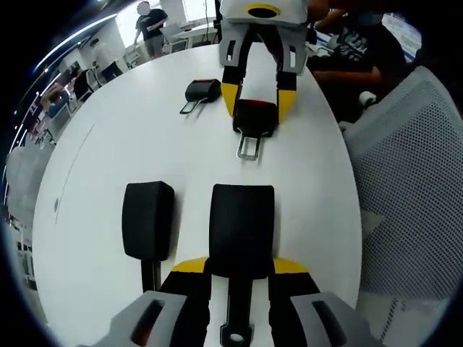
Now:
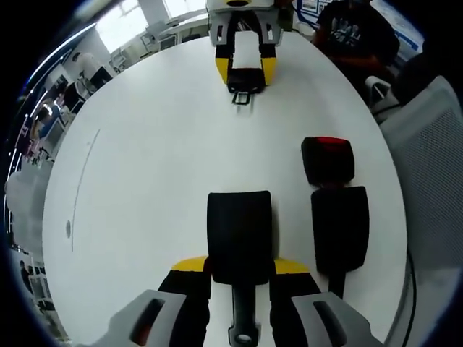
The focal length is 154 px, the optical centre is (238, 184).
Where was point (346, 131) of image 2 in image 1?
[293, 135]
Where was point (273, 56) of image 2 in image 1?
moved
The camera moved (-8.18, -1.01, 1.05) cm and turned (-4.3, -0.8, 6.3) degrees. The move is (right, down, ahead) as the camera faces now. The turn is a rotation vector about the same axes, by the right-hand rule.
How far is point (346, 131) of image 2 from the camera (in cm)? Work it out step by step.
Match in image 1: (293, 135)
Lens distortion: too large to triangulate
Depth by eye ≈ 15.9 cm
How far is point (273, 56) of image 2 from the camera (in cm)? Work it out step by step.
Match in image 1: it moved, so can't triangulate
Depth by eye ≈ 15.2 cm
